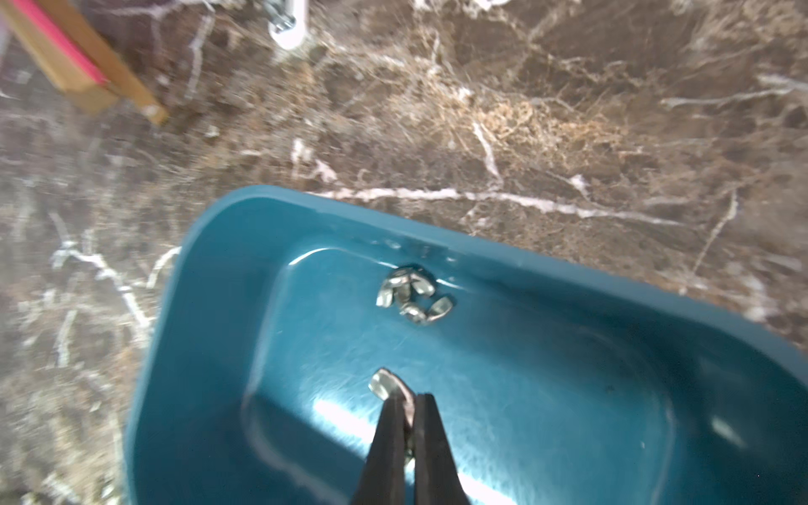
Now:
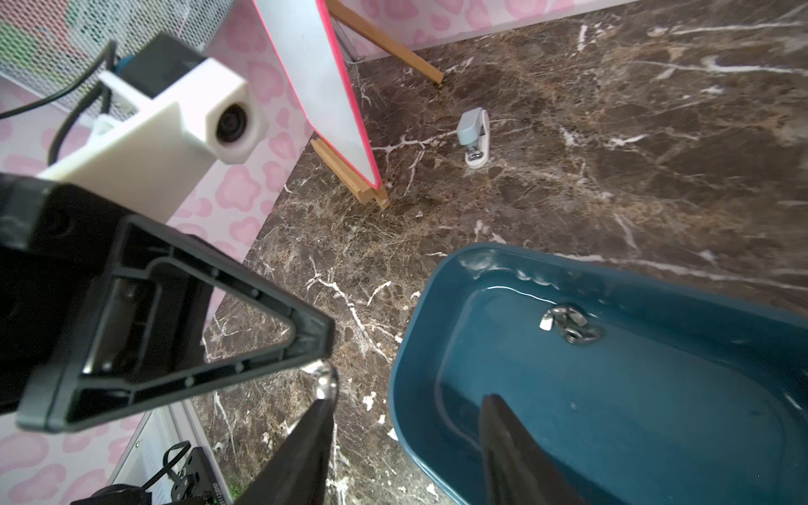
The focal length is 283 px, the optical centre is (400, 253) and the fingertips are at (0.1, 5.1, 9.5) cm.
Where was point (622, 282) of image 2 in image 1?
[464, 252]
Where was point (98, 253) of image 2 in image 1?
out of view
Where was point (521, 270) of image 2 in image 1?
[337, 227]
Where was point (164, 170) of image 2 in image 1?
out of view
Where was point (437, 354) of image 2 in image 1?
[244, 357]
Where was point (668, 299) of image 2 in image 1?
[522, 272]
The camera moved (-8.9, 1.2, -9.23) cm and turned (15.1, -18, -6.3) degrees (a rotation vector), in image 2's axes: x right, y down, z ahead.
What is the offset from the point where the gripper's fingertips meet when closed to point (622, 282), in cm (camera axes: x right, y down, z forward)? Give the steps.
Match in image 1: (464, 252)
Lens distortion: small
With the camera's turn undone = (464, 252) rotated by (-15.1, 18, 6.3) degrees = (569, 348)
Disparity in y = 348 - 282 = 66 px
Pixels from centre = 348 - 253 = 95 px
Depth = (focal length · move down - pixels from centre · move ahead) / disparity = (283 · 1.2 - 95 · (-9.23)) / 66 = (339.6 - (-876.85)) / 66 = 1216.45 / 66 = 18.4 cm
Right of the camera = (x - centre x) · depth / focal length = (622 - 400) · 18.4 / 283 = 14.4 cm
Down from the camera = (y - centre y) · depth / focal length = (282 - 253) · 18.4 / 283 = 1.9 cm
Offset = (right, down, depth) - fingertips = (14.4, 1.9, 18.4) - (0.1, 5.1, 9.5) = (14.3, -3.2, 8.9) cm
Would the fingertips close on that exact spot? no
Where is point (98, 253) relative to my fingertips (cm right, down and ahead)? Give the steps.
Match in image 1: out of view, so can't triangulate
Depth by eye ≈ 9.4 cm
Right of the camera = (x - centre x) · depth / focal length = (98 - 400) · 9.4 / 283 = -10.0 cm
Down from the camera = (y - centre y) · depth / focal length = (253 - 253) · 9.4 / 283 = 0.0 cm
Offset = (right, down, depth) - fingertips = (-10.0, 0.0, 9.4) - (0.1, 5.1, 9.5) = (-10.1, -5.1, -0.1) cm
Would the fingertips close on that exact spot? no
